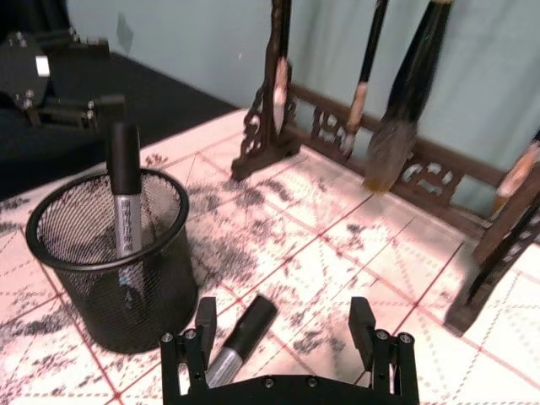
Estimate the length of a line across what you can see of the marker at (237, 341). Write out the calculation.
Real span ≈ 2.0 cm
Edges: (229, 336), (253, 352)
Span in the image = √((253 − 229)² + (352 − 336)²) = 29 px
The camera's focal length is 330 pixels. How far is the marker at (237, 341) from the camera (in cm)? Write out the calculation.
Depth = focal length × real span ÷ span in the image = 330 × 2.0 ÷ 29 = 22.8 cm
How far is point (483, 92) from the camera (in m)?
0.310
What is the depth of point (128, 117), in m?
0.491
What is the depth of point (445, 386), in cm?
21.9
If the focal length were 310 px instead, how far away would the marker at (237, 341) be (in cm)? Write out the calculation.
Depth = focal length × real span ÷ span in the image = 310 × 2.0 ÷ 29 = 21.4 cm
